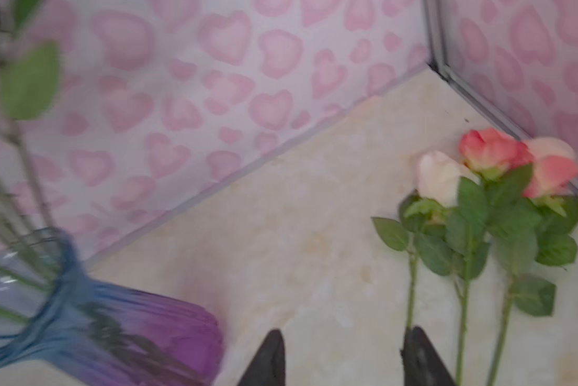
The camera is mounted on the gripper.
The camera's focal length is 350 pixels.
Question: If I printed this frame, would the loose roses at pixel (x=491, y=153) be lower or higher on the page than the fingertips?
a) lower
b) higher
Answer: b

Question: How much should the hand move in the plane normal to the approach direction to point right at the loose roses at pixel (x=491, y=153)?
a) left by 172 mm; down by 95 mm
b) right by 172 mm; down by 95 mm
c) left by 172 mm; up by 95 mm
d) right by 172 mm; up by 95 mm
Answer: b

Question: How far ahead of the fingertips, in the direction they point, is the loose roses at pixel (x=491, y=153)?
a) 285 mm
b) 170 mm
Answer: a

